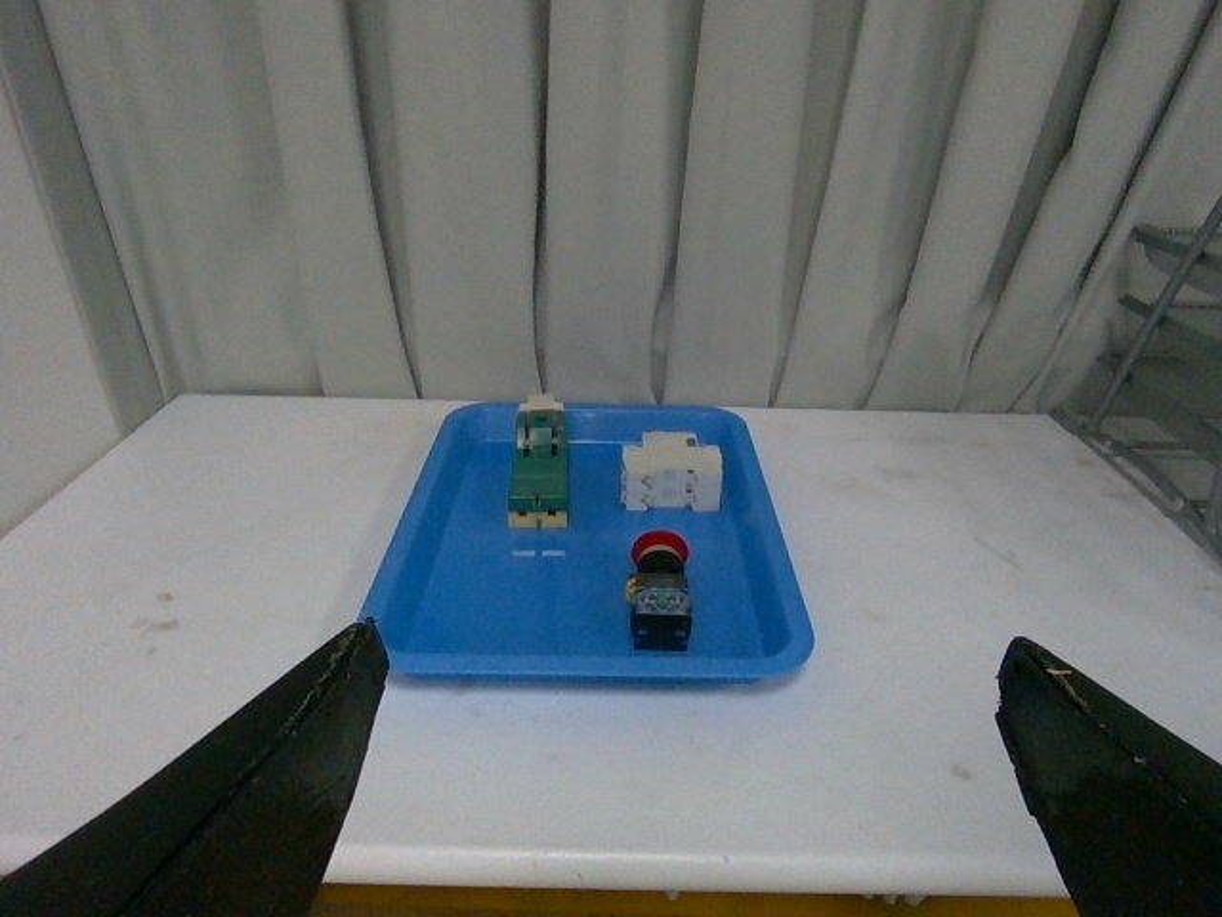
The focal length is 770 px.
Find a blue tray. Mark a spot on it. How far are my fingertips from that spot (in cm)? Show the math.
Where the fingertips would meet: at (677, 631), depth: about 10.2 cm
Blue tray: at (478, 597), depth: about 50.2 cm
Ahead = object depth - fingertip depth = 50.2 - 10.2 = 40.0 cm
Right of the fingertips: about -9.6 cm
Down from the fingertips: about 6.2 cm
Total distance = sqrt(ahead^2 + right^2 + down^2) = sqrt(40.0^2 + (-9.6)^2 + 6.2^2) = 41.6 cm
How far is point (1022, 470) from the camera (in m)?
0.654
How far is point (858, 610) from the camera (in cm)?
49.7
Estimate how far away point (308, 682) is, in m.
0.083
